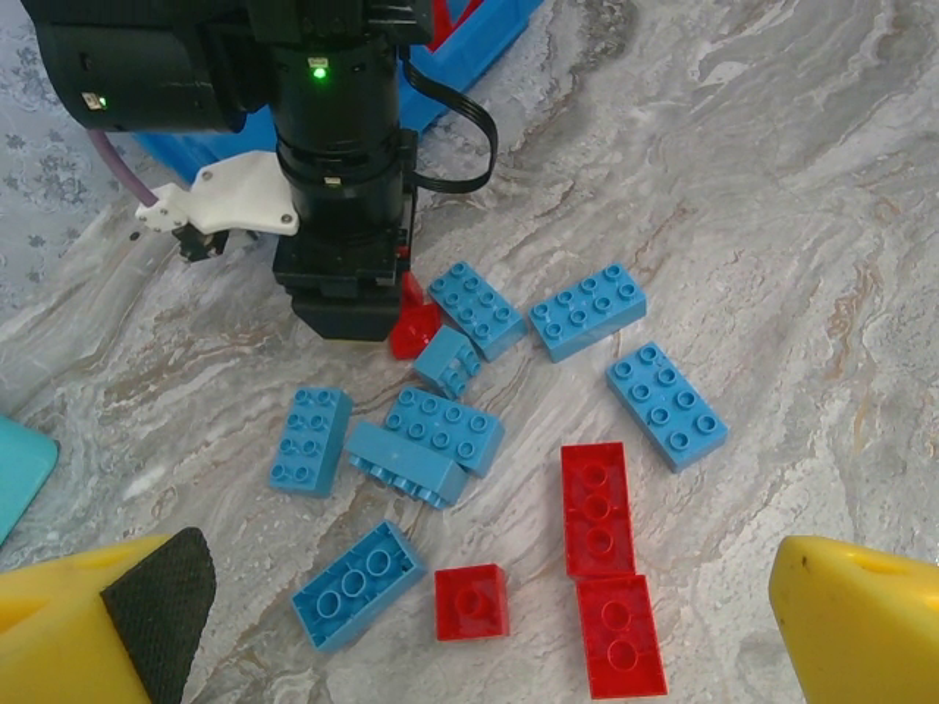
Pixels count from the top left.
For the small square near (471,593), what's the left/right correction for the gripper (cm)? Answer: 0.5 centimeters to the left, roughly.
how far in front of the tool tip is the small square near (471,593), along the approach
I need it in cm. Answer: Estimated 13.1 centimeters.
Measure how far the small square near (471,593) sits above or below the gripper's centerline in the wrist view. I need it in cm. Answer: Estimate: 15.2 centimeters down.
